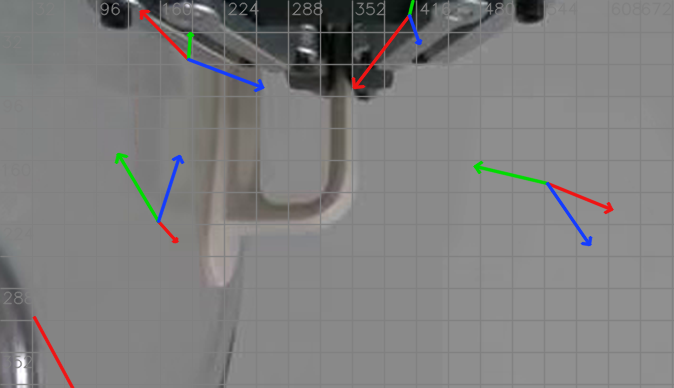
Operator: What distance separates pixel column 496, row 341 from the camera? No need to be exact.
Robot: ~51 cm.
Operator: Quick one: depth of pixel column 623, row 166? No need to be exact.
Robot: ~54 cm.
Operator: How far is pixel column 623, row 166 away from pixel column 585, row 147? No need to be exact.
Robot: ~4 cm.
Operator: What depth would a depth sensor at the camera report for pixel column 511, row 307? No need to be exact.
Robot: ~51 cm.
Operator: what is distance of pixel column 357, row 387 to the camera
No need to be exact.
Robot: ~50 cm.
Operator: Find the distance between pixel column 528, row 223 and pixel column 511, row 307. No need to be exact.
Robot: ~7 cm.
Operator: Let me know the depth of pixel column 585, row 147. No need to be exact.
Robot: ~55 cm.
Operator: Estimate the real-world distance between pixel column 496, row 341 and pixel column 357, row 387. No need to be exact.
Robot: ~12 cm.
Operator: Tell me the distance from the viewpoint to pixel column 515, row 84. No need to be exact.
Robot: ~56 cm.
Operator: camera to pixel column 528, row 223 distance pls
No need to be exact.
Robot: ~53 cm.
